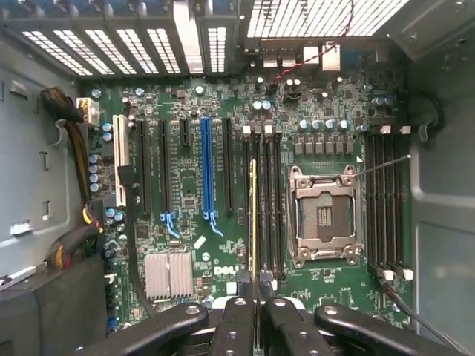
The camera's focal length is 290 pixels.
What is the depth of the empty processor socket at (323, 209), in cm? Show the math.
Actual size ≈ 8.3 cm
Opposite edges: (322, 176), (326, 258)
Apparent size = √((326 - 322)² + (258 - 176)²) = 82 px
Distance = focal length × actual size / apparent size = 290 × 8.3 / 82 = 29.4 cm
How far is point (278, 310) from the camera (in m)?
0.103
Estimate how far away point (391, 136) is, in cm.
29.5
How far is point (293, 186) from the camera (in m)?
0.293
